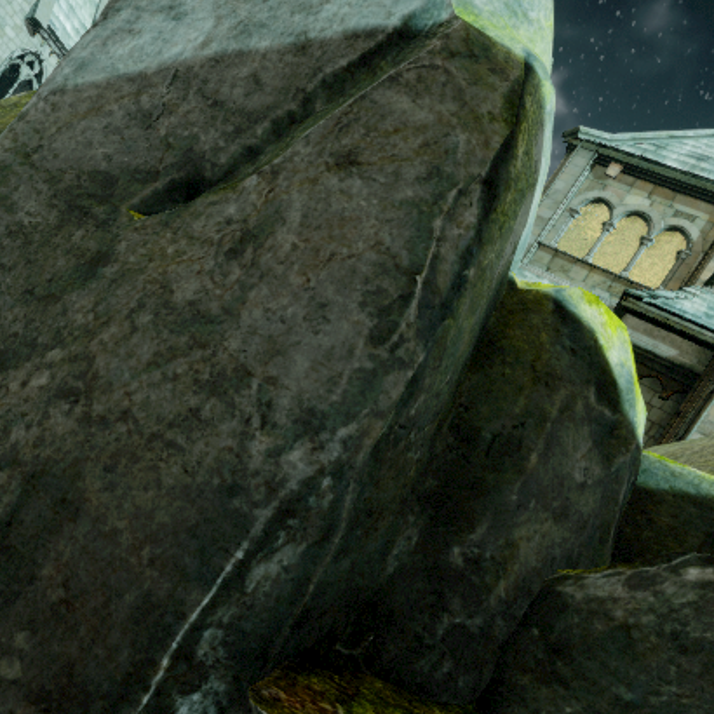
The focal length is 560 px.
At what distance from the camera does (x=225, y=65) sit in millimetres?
2367

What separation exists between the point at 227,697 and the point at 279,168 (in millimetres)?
1752

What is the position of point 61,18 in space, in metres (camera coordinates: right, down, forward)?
(-14.17, -15.93, 27.18)

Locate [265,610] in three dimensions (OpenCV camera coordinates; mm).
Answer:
(-273, 757, 1556)

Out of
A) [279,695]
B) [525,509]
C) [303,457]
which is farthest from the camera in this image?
[525,509]

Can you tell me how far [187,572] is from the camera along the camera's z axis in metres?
1.50

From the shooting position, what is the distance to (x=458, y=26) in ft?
7.38

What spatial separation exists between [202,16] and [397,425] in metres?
1.95

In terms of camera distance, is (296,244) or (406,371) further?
(296,244)

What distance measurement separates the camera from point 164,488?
5.15 feet

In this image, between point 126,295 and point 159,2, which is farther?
point 159,2

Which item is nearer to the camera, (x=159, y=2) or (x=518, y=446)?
(x=518, y=446)

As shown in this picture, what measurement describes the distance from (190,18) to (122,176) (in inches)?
31.6

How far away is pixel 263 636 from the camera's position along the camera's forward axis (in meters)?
1.56

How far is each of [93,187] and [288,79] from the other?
2.84 feet

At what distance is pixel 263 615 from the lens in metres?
1.56

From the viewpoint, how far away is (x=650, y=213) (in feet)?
54.1

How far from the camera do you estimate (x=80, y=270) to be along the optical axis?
6.36 feet

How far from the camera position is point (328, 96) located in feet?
7.48

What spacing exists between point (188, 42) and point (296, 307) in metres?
1.42

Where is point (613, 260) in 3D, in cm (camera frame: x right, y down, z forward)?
(1037, -375, 2540)

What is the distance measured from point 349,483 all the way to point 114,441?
74 centimetres

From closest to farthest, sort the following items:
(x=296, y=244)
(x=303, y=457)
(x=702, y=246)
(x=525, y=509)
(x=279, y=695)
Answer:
(x=279, y=695) < (x=303, y=457) < (x=296, y=244) < (x=525, y=509) < (x=702, y=246)
